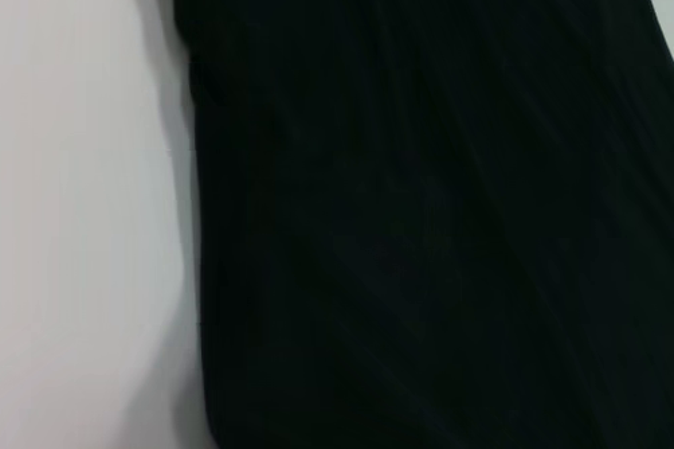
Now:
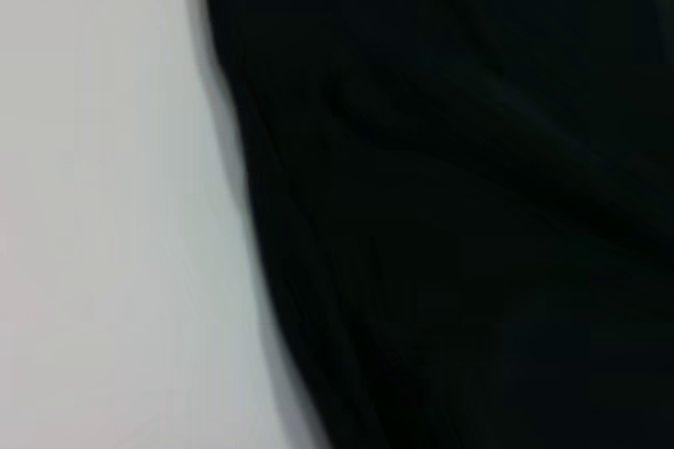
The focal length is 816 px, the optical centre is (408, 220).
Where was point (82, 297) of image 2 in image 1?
[91, 11]
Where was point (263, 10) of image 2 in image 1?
out of view
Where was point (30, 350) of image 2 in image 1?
[51, 39]
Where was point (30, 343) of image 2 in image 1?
[50, 34]
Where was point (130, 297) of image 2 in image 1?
[130, 23]
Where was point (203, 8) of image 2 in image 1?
out of view
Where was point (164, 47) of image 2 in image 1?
out of view
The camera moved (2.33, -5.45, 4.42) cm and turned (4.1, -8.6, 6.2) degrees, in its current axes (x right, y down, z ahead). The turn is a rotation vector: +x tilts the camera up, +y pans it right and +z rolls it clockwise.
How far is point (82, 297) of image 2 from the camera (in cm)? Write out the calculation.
Match in image 1: (91, 11)
Lens distortion: small
Corrected for the turn = (91, 11) rotated by (-4.1, 8.6, -6.2) degrees = (212, 107)
Shift in y = 107 - 297 = -190 px
Pixels from centre = 107 - 220 = -113 px
Depth = (focal length * move down - pixels from centre * move ahead) / shift = (816 * (-5.45) - (-113) * 4.42) / (-190) = (-4447.2 - (-499.46)) / (-190) = -3947.74 / (-190) = 20.8 cm
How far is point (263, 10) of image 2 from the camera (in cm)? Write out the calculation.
Match in image 1: out of view, so can't triangulate
Depth ~ 31.2 cm
